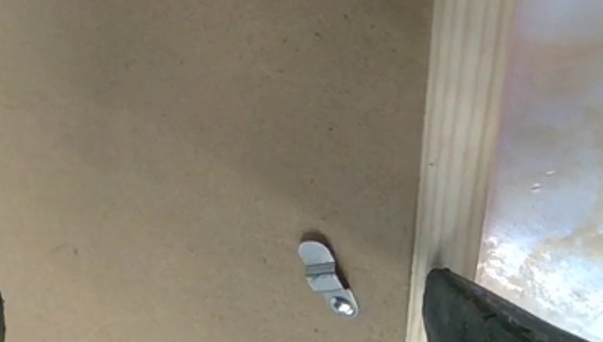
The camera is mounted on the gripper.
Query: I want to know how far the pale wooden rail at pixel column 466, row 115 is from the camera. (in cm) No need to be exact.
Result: Roughly 14cm.
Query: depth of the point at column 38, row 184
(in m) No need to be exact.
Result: Roughly 0.20m.
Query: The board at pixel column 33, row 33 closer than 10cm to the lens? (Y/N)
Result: N.
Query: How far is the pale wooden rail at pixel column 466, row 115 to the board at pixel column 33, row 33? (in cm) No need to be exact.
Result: Roughly 11cm.
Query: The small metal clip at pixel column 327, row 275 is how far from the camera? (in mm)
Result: Roughly 179mm.
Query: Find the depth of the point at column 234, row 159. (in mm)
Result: Roughly 171mm.
